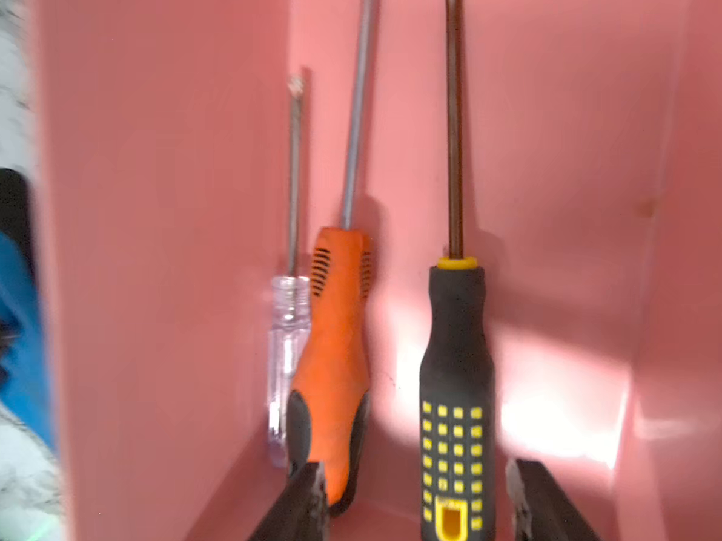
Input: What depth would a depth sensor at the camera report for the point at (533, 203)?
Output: around 5.1 inches
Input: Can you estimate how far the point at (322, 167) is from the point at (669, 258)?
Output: around 4.8 inches
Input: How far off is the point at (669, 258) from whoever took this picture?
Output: around 4.3 inches
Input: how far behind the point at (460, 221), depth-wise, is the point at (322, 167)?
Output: around 0.9 inches
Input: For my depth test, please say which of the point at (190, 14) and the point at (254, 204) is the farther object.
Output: the point at (254, 204)
